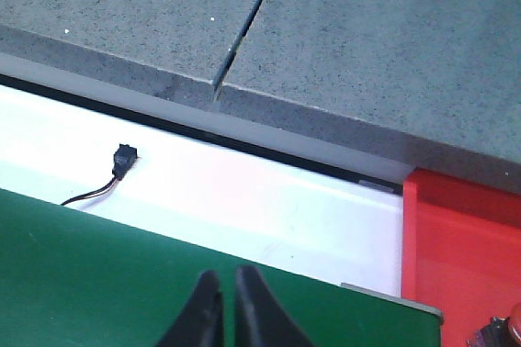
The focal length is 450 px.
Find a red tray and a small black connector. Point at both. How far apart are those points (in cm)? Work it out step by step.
Red tray: pixel (462, 225), depth ≈ 48.6 cm
Small black connector: pixel (126, 156), depth ≈ 48.9 cm
Difference across the image ≈ 36.7 cm
Depth difference = 48.9 − 48.6 = 0.3 cm
Straight-line distance = √(difference across the image² + depth difference²) = √(36.7² + 0.3²) = 36.7 cm
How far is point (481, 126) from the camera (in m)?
0.45
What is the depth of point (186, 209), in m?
0.46
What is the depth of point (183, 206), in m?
0.47
